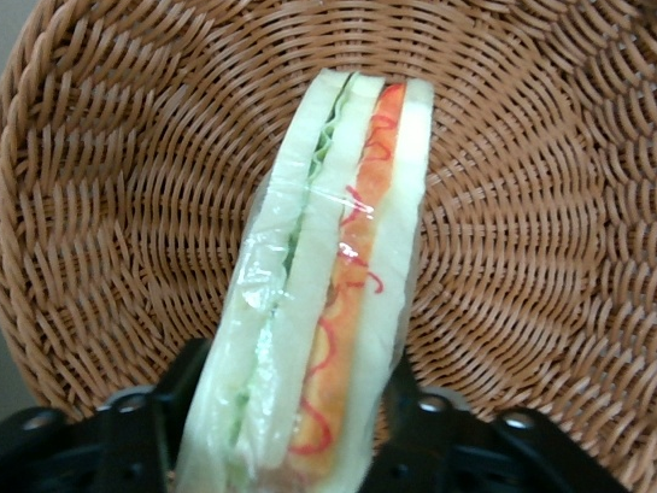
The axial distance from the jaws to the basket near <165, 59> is 5.6 cm.
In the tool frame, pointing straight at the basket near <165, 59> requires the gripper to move up.
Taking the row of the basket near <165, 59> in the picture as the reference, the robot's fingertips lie below it.
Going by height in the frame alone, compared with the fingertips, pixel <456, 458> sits lower.
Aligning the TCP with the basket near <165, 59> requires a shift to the left.
